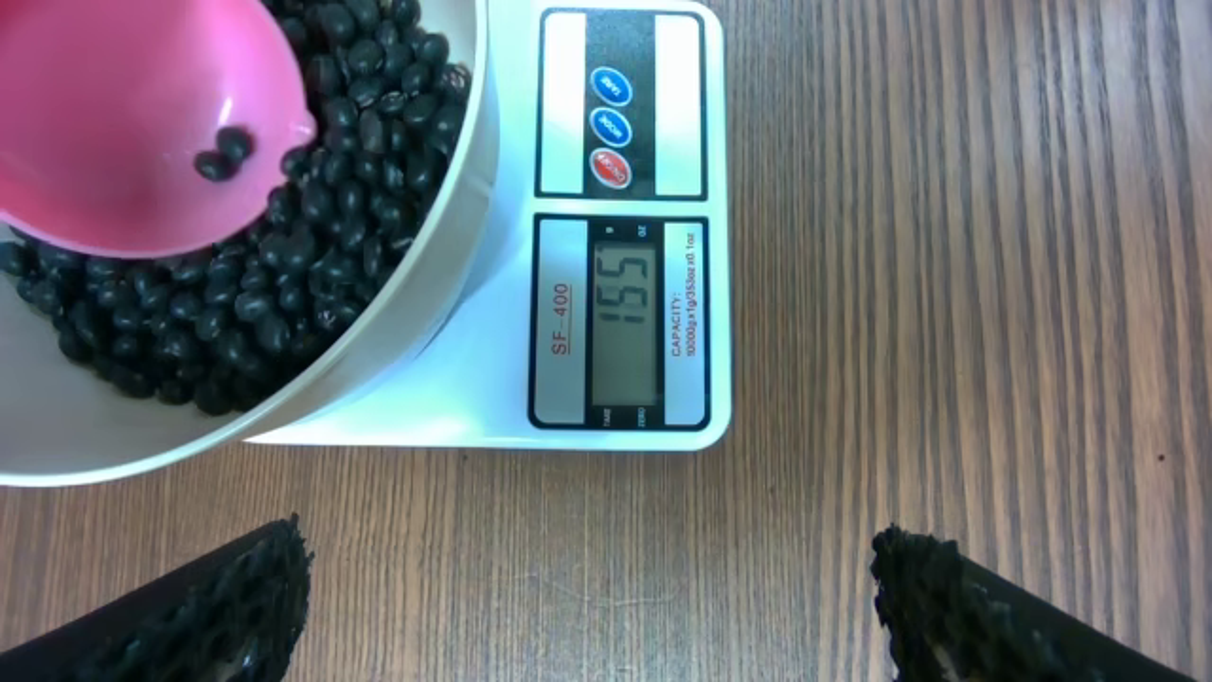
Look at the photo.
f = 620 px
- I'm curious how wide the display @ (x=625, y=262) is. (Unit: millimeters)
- 19 millimeters
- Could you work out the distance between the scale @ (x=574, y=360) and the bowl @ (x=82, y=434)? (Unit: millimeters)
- 122 millimeters
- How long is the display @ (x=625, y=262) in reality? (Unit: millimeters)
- 51 millimeters
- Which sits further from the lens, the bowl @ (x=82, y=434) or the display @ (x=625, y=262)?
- the display
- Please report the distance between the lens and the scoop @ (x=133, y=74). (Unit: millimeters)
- 154 millimeters
